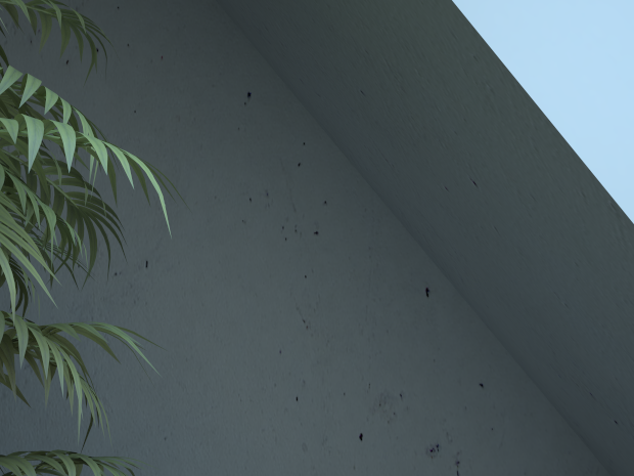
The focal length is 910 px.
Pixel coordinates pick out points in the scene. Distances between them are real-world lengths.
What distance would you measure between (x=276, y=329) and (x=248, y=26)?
26.9 inches

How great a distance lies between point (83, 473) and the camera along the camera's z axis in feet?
6.69

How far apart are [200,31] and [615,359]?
1205mm

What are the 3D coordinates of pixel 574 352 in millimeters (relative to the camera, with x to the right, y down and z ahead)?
(469, 209, 1636)

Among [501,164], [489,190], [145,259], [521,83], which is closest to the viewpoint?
[521,83]

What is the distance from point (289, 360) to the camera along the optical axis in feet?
6.87

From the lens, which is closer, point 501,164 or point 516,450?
point 501,164

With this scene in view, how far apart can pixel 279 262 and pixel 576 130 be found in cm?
116

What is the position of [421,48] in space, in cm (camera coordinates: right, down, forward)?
(14, -25, 120)

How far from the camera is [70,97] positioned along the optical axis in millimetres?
2077

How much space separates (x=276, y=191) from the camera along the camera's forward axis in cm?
211

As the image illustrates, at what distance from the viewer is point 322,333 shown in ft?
6.90

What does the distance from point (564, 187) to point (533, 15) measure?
0.22 meters

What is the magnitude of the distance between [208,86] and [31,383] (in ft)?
2.56

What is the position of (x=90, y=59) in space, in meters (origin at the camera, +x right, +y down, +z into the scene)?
(-0.51, -0.40, 2.09)

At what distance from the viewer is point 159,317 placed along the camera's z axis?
2.07 meters

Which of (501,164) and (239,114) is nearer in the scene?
(501,164)

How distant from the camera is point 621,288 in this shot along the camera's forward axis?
1200 millimetres

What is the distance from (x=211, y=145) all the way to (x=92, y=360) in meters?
0.56

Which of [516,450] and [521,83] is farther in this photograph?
[516,450]

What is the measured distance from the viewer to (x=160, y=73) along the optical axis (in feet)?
6.88

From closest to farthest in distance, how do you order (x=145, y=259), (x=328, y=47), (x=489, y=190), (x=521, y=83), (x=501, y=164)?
1. (x=521, y=83)
2. (x=501, y=164)
3. (x=489, y=190)
4. (x=328, y=47)
5. (x=145, y=259)

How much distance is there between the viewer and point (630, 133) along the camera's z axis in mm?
1026
